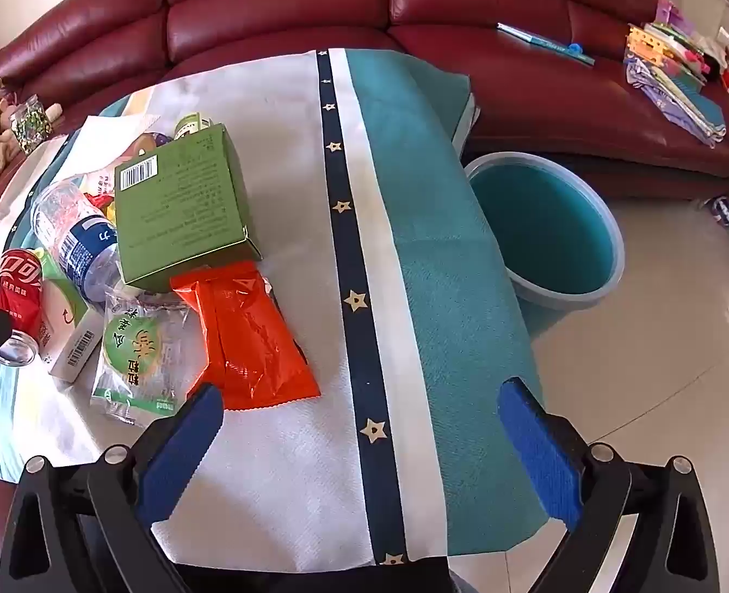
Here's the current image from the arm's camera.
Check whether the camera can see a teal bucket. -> yep
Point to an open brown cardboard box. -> not found
